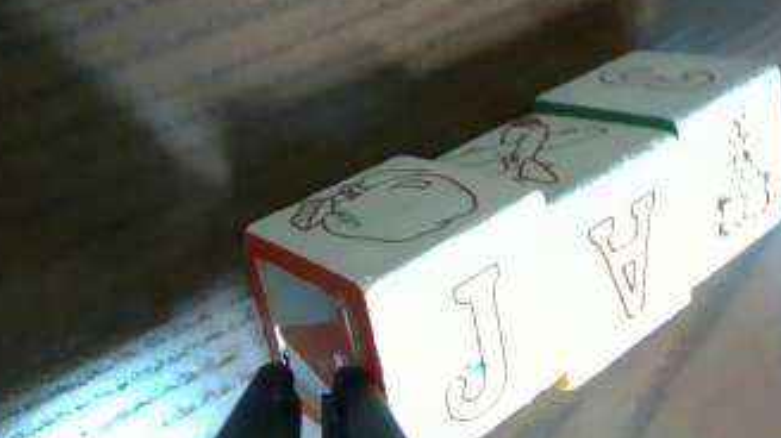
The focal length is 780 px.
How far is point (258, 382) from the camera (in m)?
0.087
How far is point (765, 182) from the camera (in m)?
0.131
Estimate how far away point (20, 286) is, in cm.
9.4
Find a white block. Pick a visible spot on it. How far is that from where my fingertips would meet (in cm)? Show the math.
Where the fingertips would meet: pixel (304, 406), depth ≈ 9.5 cm
White block: pixel (605, 170), depth ≈ 10.9 cm
Ahead = object depth − fingertip depth = 10.9 − 9.5 = 1.4 cm
Right of the fingertips ≈ 4.2 cm
Down from the fingertips ≈ -2.8 cm
Distance = √(ahead² + right² + down²) = √(1.4² + 4.2² + (-2.8)²) = 5.2 cm
